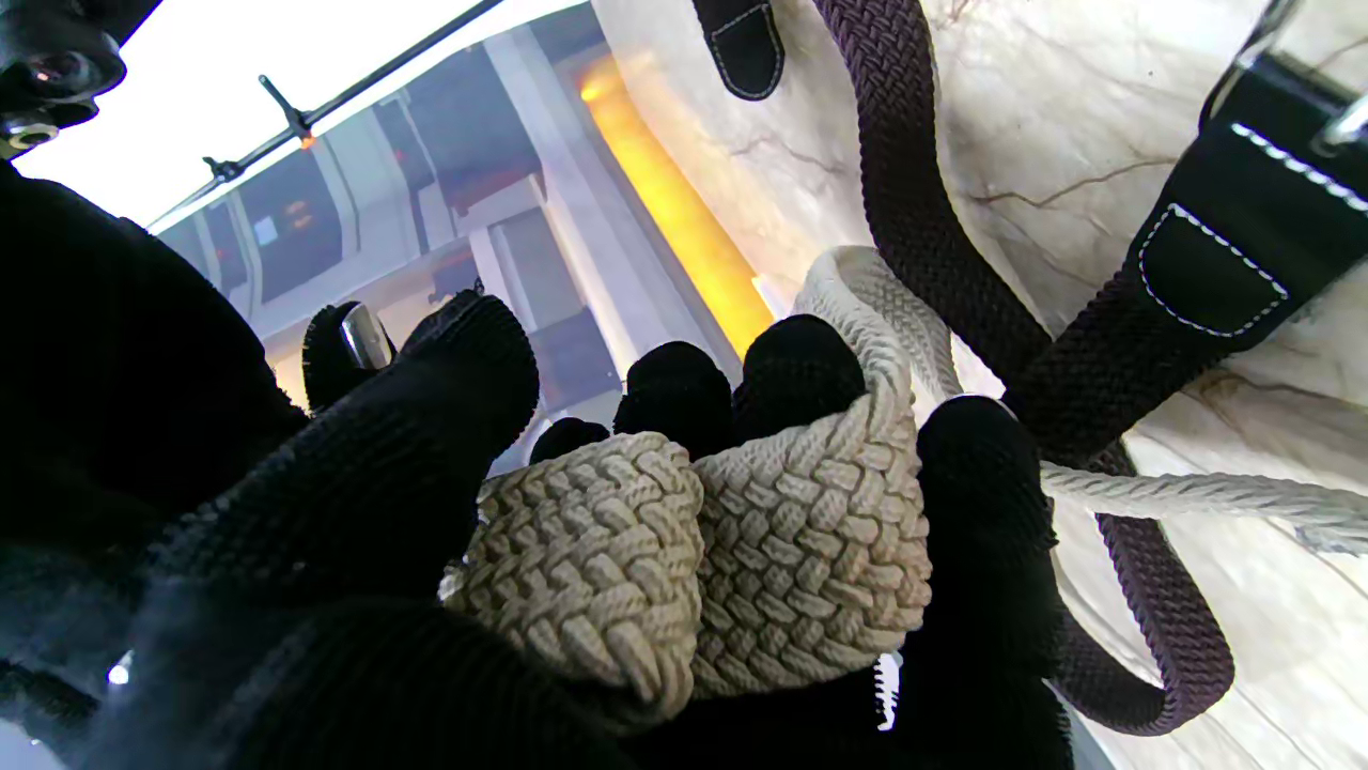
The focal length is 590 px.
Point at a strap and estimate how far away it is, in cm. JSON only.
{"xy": [752, 46], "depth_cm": 27.3}
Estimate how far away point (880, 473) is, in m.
0.088
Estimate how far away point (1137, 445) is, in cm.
18.6
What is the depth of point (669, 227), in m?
0.670
